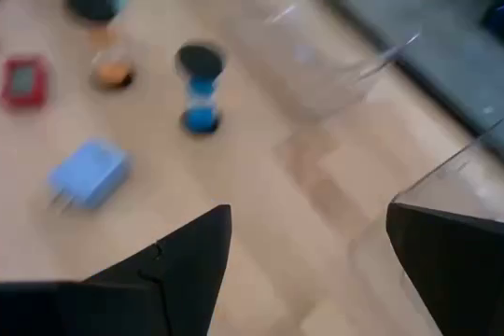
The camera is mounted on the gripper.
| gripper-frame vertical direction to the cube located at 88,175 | down |
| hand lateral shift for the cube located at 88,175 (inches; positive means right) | -8 |
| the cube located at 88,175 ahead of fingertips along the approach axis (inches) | 7 |
